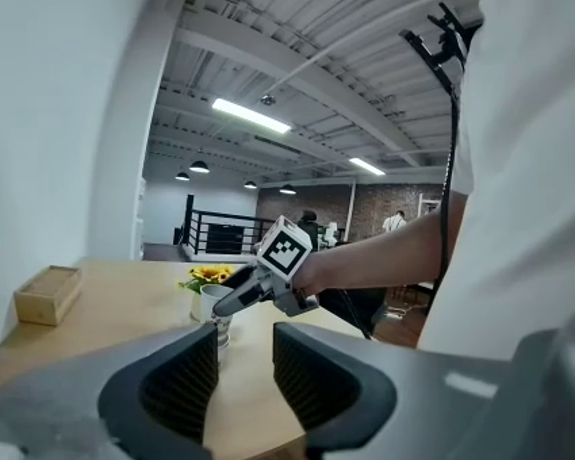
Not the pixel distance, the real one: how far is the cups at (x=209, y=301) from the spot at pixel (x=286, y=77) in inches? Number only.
84.1
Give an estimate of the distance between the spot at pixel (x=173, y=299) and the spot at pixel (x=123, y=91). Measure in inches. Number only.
51.2
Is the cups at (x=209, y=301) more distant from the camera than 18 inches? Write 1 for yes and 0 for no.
0
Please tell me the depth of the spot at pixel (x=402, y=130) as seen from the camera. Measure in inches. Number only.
123.2
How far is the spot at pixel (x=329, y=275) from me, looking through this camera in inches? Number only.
13.6
